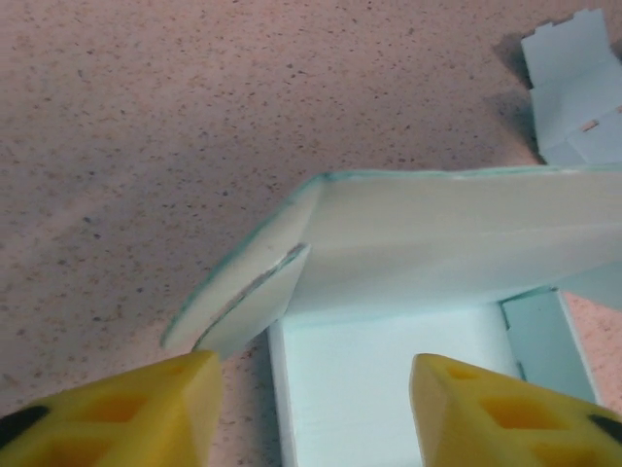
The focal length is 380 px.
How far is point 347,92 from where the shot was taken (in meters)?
0.273

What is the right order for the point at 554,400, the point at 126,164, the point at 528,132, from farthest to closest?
the point at 528,132 > the point at 126,164 > the point at 554,400

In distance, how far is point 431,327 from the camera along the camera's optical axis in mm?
227

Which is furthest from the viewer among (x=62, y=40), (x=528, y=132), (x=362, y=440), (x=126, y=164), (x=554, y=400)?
(x=528, y=132)

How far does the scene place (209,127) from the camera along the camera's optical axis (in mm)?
247

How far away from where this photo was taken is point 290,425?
7.66 inches

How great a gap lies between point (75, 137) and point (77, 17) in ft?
0.311

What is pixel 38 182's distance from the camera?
0.218 meters

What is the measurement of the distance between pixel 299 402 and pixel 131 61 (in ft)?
0.794

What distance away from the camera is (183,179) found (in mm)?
233

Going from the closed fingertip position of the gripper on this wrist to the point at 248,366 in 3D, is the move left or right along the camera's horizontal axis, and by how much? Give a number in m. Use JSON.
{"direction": "left", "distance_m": 0.035}

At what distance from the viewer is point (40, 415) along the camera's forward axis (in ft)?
0.202

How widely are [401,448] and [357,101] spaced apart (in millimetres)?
223

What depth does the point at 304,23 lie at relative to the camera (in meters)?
0.288

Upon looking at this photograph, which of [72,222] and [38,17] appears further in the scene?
[38,17]

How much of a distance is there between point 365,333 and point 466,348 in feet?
0.206

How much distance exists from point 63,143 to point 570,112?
36.7 cm

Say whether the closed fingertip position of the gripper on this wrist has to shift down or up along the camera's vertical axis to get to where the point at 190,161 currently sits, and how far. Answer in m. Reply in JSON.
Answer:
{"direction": "up", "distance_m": 0.079}

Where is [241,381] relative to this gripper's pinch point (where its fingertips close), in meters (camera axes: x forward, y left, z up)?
(0.109, 0.039, -0.045)

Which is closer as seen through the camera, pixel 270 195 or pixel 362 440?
pixel 362 440

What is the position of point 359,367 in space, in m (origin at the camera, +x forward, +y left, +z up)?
(0.213, -0.027, -0.076)

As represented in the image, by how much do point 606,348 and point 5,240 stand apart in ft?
1.204

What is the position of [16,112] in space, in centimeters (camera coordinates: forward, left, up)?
(23.0, 18.1, 7.4)

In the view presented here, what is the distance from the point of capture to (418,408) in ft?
0.288

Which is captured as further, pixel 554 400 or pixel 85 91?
pixel 85 91

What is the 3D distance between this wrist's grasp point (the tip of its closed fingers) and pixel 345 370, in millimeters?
127

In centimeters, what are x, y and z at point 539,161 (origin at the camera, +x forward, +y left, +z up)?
(28.2, -17.2, 5.4)
